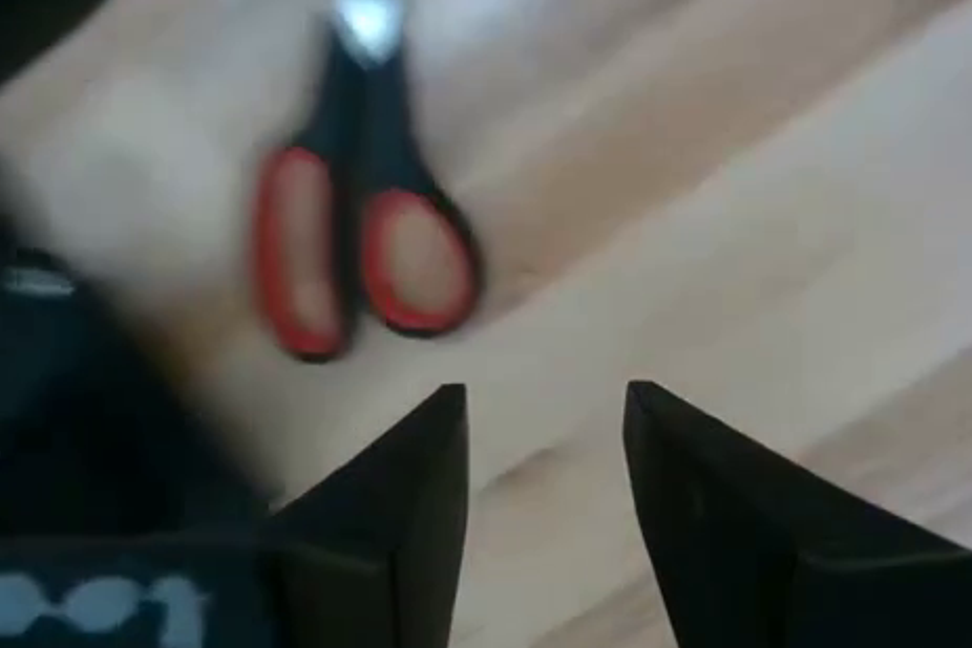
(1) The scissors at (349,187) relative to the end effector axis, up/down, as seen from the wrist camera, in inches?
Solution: up by 0.6
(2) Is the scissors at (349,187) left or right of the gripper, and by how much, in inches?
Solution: left by 2.2
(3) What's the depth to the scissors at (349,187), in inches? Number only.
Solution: 8.4
